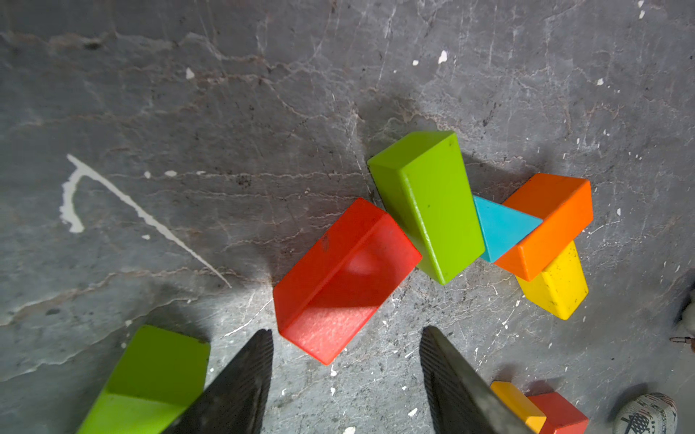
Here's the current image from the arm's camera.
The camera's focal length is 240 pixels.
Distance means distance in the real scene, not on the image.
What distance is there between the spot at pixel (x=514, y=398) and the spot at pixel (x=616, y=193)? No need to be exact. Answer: About 7 inches, straight-line.
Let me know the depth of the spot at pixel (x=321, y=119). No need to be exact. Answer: 4 inches, roughly.
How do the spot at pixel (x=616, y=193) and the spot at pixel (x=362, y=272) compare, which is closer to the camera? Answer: Pretty sure it's the spot at pixel (x=362, y=272).
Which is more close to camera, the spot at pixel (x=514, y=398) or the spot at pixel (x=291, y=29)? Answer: The spot at pixel (x=291, y=29) is nearer the lens.
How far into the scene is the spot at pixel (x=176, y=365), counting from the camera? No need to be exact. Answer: The depth is 4 inches.
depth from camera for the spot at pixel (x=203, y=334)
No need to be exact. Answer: Roughly 4 inches.
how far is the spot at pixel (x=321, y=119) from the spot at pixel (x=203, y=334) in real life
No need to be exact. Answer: It comes to 4 inches.
